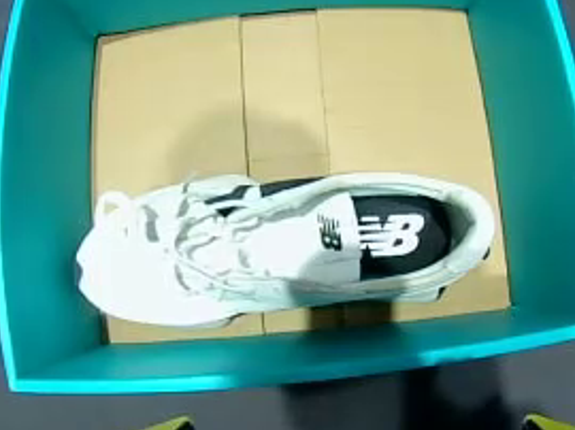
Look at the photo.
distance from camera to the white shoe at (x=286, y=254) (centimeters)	26.9
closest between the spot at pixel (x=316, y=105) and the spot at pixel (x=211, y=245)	spot at pixel (x=211, y=245)
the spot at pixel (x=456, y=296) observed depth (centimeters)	35.1
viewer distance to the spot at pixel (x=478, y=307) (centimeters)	34.8
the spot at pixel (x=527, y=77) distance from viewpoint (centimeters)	28.8
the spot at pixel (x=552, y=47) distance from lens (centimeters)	24.7
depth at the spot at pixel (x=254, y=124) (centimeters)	37.6
